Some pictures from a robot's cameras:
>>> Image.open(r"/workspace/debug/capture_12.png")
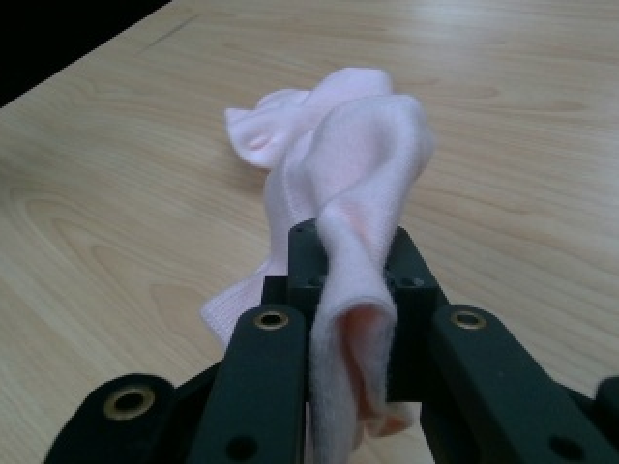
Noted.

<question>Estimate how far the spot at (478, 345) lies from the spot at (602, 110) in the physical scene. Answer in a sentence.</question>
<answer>distance from the spot at (602, 110) to the spot at (478, 345) is roughly 24.5 cm</answer>
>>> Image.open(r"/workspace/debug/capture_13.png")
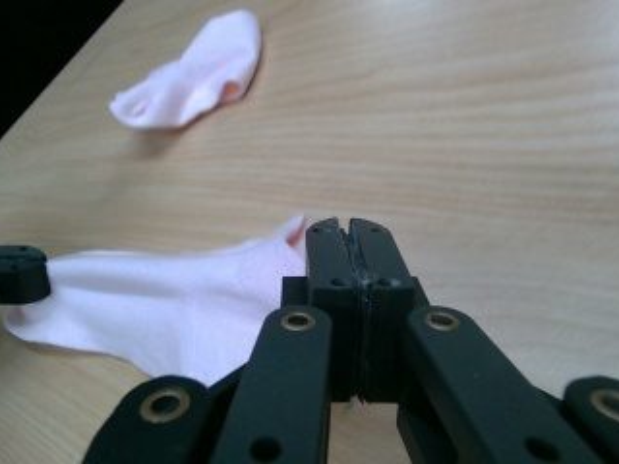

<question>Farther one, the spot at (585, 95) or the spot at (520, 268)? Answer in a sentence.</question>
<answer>For the spot at (585, 95) versus the spot at (520, 268), the deeper object is the spot at (585, 95).</answer>
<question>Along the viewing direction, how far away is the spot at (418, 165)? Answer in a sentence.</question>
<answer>The distance from the camera to the spot at (418, 165) is 16.6 cm.</answer>
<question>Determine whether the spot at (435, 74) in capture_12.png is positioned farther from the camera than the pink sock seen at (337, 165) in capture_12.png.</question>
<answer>Yep</answer>
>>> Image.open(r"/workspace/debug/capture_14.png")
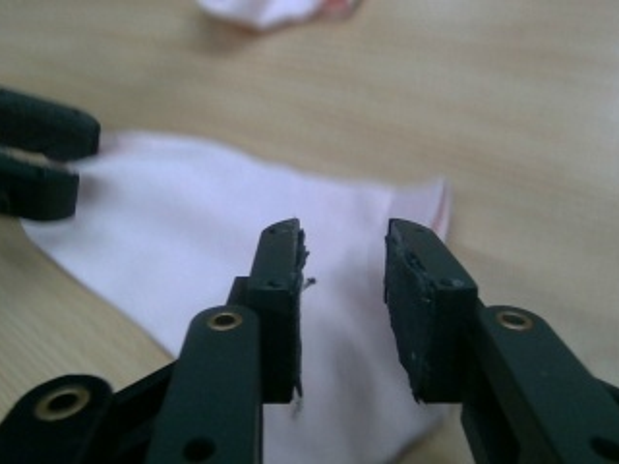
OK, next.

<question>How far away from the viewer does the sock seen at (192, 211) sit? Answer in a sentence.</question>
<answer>Relative to the camera, the sock seen at (192, 211) sits at a depth of 15.7 cm.</answer>
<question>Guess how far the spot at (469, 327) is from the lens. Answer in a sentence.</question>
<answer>The camera's distance to the spot at (469, 327) comes out to 7.3 cm.</answer>
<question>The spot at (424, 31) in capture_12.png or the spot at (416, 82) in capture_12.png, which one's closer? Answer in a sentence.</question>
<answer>When the spot at (416, 82) in capture_12.png and the spot at (424, 31) in capture_12.png are compared by distance to the camera, the closer is the spot at (416, 82) in capture_12.png.</answer>
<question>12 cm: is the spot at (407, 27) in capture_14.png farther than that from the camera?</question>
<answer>Yep</answer>
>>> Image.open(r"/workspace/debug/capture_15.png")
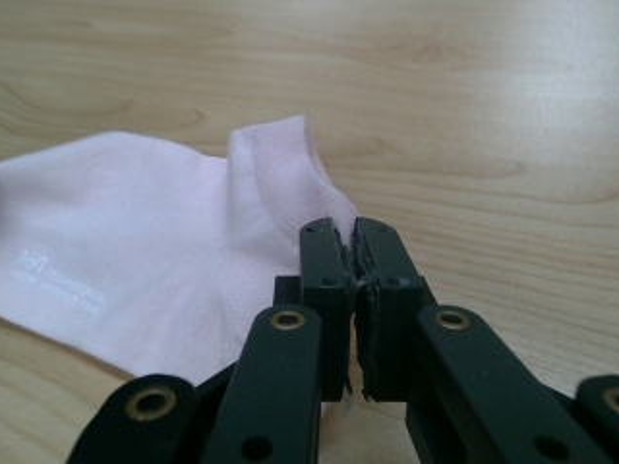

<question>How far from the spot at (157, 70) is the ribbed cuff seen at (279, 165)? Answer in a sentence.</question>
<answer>The distance from the ribbed cuff seen at (279, 165) to the spot at (157, 70) is 13.1 cm.</answer>
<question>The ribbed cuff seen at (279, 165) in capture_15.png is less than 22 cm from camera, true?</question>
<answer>Yep</answer>
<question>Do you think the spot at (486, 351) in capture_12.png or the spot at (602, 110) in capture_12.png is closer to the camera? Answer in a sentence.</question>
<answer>The spot at (486, 351) in capture_12.png and the spot at (602, 110) in capture_12.png differ in depth, and the closer of them is the spot at (486, 351) in capture_12.png.</answer>
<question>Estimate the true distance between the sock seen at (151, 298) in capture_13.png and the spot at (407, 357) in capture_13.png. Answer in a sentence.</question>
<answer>The direct distance between the sock seen at (151, 298) in capture_13.png and the spot at (407, 357) in capture_13.png works out to 14.1 cm.</answer>
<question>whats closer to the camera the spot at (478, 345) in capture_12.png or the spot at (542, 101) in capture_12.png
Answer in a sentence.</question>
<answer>The nearer to the camera, of the spot at (478, 345) in capture_12.png and the spot at (542, 101) in capture_12.png, is the spot at (478, 345) in capture_12.png.</answer>
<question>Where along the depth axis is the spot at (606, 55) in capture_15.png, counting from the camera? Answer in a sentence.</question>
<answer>The spot at (606, 55) in capture_15.png has a depth from the camera of 17.1 cm.</answer>
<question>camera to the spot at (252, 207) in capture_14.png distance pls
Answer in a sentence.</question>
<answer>The spot at (252, 207) in capture_14.png sits 15.5 cm from the camera.</answer>
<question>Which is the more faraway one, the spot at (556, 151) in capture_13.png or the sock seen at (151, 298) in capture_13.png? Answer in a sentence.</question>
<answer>Between the spot at (556, 151) in capture_13.png and the sock seen at (151, 298) in capture_13.png, the one lying at greater depth is the sock seen at (151, 298) in capture_13.png.</answer>
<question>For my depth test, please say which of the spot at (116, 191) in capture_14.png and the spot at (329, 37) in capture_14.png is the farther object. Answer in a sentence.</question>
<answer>Out of the spot at (116, 191) in capture_14.png and the spot at (329, 37) in capture_14.png, the one further from the camera is the spot at (329, 37) in capture_14.png.</answer>
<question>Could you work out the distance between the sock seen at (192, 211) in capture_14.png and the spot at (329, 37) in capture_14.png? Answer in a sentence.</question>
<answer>From the sock seen at (192, 211) in capture_14.png to the spot at (329, 37) in capture_14.png it is 11.7 cm.</answer>
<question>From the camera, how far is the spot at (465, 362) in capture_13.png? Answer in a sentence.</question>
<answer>Measured from the camera, the spot at (465, 362) in capture_13.png is 6.1 cm away.</answer>
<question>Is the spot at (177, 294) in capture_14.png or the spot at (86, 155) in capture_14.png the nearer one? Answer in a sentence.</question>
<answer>Between the spot at (177, 294) in capture_14.png and the spot at (86, 155) in capture_14.png, the one that comes first in depth is the spot at (177, 294) in capture_14.png.</answer>
